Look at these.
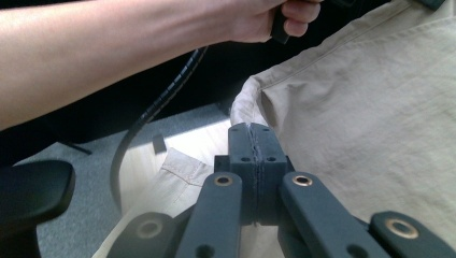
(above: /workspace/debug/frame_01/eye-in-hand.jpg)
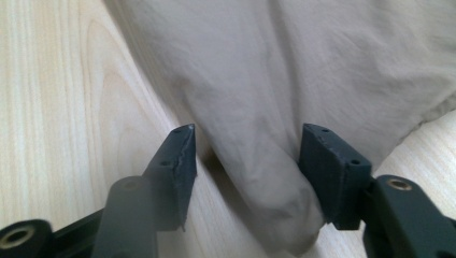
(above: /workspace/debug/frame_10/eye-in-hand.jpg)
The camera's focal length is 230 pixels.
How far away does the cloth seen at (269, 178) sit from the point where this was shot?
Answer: Approximately 9.0 centimeters.
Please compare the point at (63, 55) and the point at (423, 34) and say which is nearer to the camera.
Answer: Should be the point at (63, 55).
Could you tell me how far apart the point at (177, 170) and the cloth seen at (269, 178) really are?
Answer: approx 3.8 centimeters
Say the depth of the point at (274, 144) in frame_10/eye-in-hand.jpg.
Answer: Somewhere near 9.9 centimeters.
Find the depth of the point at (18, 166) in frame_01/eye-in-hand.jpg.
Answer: The depth is 27.4 centimeters.
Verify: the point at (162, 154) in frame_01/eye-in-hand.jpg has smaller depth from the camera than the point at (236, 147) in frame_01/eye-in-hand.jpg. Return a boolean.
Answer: False
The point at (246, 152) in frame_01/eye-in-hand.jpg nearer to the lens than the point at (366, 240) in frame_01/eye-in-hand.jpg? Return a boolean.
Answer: False
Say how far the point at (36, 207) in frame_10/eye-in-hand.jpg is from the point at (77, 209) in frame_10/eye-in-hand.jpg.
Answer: Somewhere around 1.6 centimeters.
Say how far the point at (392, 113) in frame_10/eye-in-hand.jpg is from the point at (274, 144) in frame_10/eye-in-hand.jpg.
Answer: It comes to 6.7 centimeters.
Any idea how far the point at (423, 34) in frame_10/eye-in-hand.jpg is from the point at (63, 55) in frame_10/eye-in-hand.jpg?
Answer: That's roughly 22.4 centimeters.
